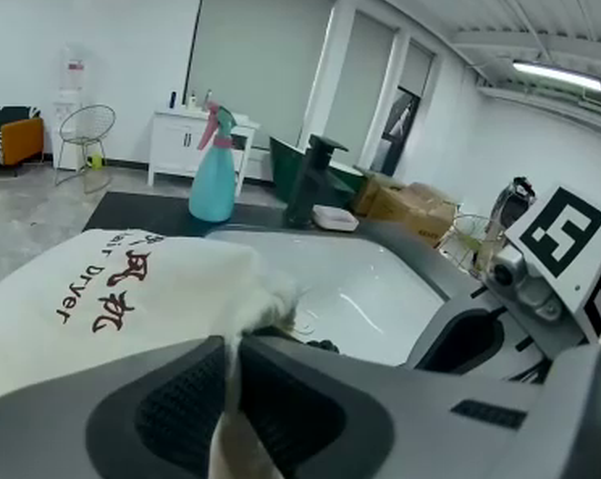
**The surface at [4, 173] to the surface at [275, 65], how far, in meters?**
They're about 3.251 meters apart.

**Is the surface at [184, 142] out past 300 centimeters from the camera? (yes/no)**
No

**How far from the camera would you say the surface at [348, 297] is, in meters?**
Estimated at 0.388 meters.

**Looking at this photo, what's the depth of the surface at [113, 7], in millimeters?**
Approximately 1286 millimeters.

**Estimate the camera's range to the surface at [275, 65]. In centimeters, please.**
It's roughly 244.9 centimeters from the lens.

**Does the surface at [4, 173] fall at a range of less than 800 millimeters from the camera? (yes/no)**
No

